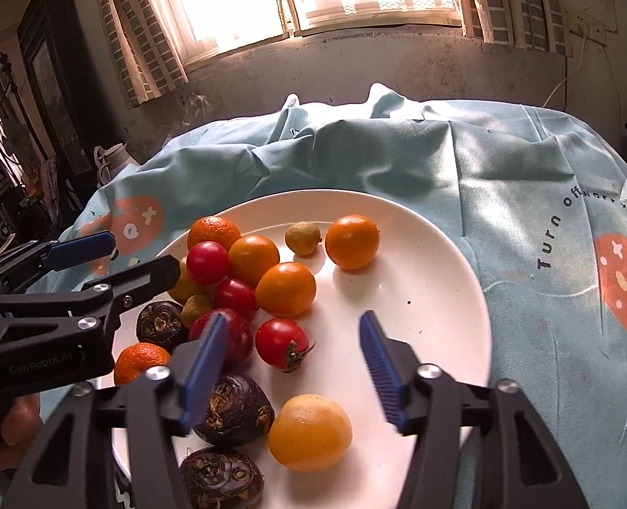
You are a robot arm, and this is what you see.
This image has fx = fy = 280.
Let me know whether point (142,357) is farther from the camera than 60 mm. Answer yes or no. Yes.
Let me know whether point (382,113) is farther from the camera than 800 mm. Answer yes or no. No.
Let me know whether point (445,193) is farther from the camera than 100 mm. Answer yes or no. Yes.
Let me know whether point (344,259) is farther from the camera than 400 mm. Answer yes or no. No.
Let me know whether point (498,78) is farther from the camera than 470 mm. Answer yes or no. Yes.
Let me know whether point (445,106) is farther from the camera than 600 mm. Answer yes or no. No.
